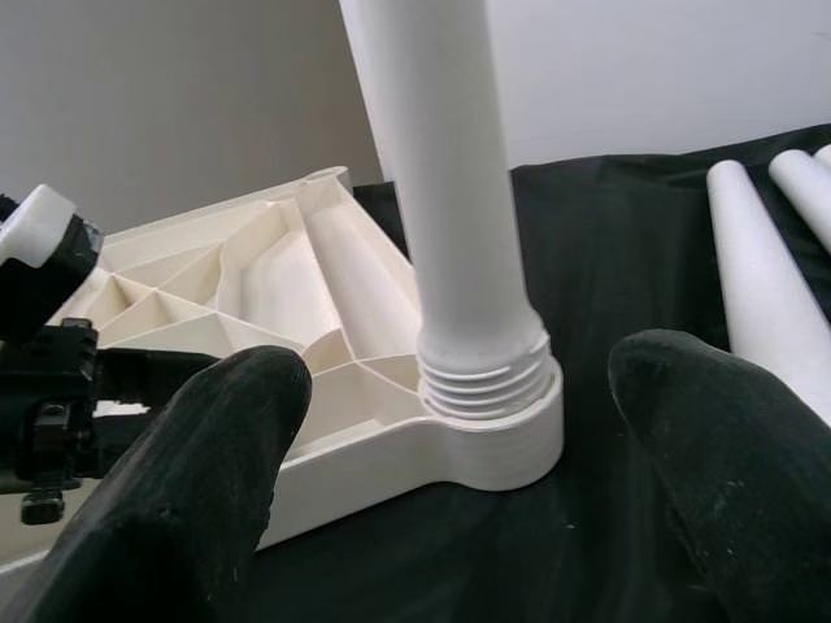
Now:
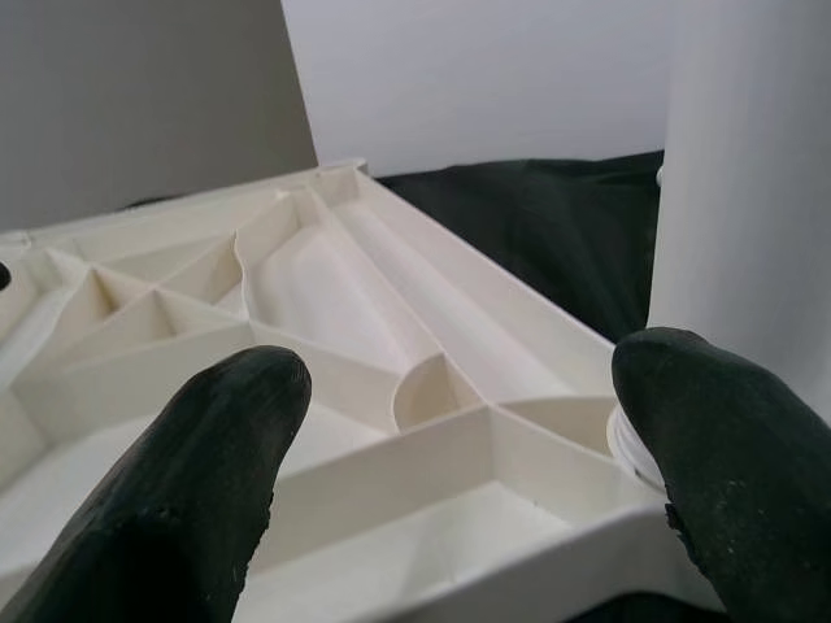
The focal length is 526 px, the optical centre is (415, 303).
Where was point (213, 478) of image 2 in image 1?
on the gripper
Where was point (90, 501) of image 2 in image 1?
on the gripper
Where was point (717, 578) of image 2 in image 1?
on the gripper
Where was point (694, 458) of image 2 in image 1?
on the gripper
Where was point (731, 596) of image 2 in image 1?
on the gripper
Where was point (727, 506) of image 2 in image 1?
on the gripper
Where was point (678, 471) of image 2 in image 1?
on the gripper
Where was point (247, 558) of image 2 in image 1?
on the gripper
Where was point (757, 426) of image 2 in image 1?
on the gripper
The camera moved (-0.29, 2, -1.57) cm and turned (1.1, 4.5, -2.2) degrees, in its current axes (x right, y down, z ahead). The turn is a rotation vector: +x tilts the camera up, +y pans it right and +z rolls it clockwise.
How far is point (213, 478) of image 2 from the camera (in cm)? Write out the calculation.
In image 1: it moves with the camera, so can't triangulate
Depth by eye: about 6.5 cm
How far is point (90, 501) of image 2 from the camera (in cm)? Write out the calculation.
In image 1: it moves with the camera, so can't triangulate
Depth by eye: about 6.1 cm
